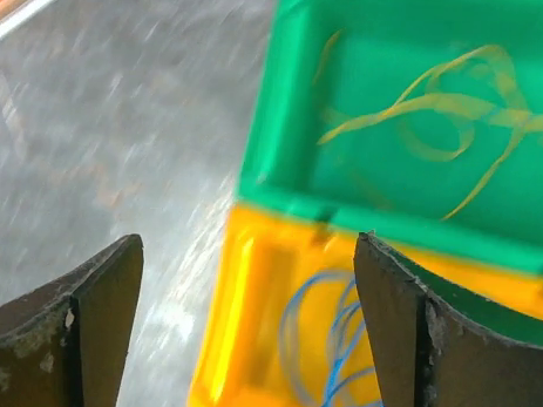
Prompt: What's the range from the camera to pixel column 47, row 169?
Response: 31.8 centimetres.

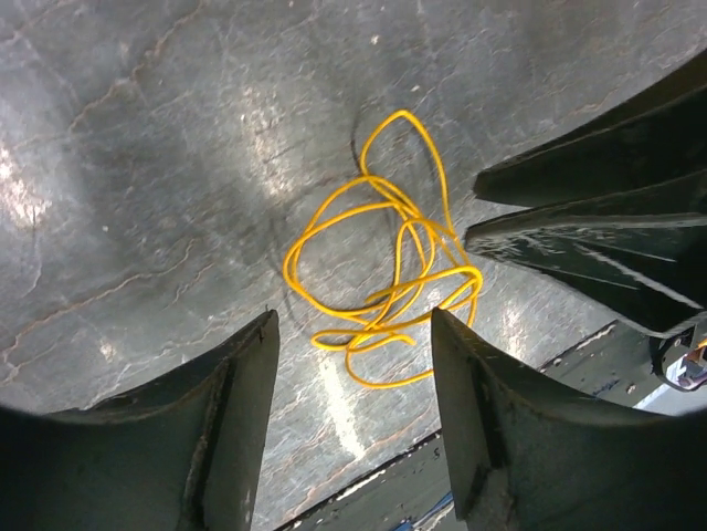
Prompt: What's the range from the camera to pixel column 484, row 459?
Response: 8.7 centimetres.

